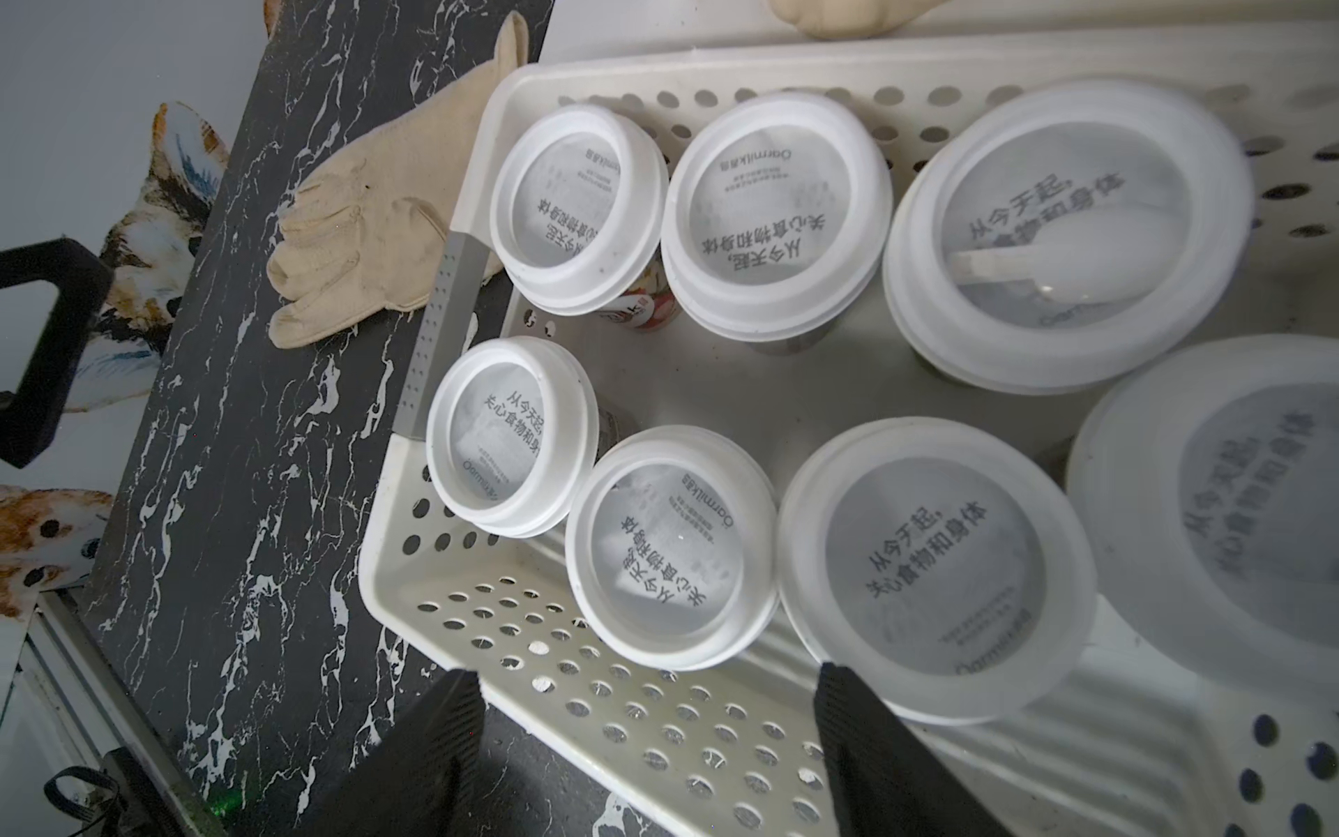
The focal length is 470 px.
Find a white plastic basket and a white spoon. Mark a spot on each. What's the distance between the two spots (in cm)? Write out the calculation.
White plastic basket: pixel (1127, 754), depth ~ 15.3 cm
White spoon: pixel (1104, 254), depth ~ 11.4 cm
Offset across the image ~ 14.7 cm
Depth offset = 15.3 - 11.4 = 3.9 cm
Straight-line distance = sqrt(offset across the image**2 + depth offset**2) = sqrt(14.7**2 + 3.9**2) = 15.2 cm
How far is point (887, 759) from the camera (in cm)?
7.0
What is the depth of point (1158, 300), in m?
0.107
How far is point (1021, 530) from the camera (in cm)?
11.2
